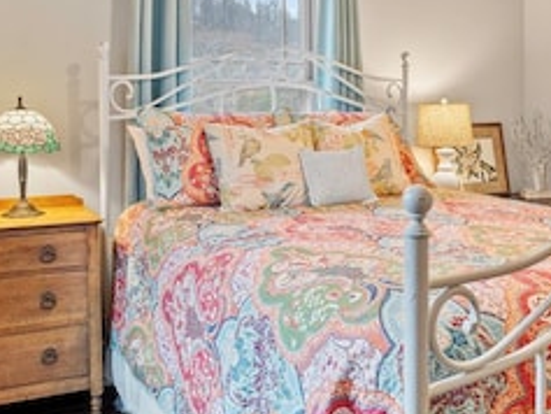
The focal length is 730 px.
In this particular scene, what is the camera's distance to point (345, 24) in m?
3.87

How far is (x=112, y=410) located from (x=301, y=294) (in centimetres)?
177

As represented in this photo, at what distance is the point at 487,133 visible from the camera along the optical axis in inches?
180

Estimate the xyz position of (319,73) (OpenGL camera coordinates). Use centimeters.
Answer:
(25, 74, -395)

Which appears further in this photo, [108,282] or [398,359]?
[108,282]

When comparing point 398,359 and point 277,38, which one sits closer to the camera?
point 398,359

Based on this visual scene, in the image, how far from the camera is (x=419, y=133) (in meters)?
4.08

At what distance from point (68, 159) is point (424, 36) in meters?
2.20

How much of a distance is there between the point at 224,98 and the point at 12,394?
5.38ft

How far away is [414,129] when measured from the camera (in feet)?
14.0

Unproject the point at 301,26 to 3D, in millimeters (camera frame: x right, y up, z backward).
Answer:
(147, 1012, -3998)

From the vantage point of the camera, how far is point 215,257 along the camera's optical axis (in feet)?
7.26

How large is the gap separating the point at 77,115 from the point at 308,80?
4.07 feet

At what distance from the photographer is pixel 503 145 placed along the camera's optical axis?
15.3 ft

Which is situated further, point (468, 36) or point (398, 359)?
point (468, 36)

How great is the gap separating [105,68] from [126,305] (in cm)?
107

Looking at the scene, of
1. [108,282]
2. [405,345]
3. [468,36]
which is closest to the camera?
[405,345]

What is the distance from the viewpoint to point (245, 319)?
73.8 inches

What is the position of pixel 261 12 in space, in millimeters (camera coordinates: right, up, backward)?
(-72, 1064, -3907)

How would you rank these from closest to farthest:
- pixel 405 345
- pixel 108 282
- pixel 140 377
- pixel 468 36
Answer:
pixel 405 345, pixel 140 377, pixel 108 282, pixel 468 36

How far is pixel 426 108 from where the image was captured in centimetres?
405

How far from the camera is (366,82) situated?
4.07 m

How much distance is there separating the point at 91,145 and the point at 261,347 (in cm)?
199
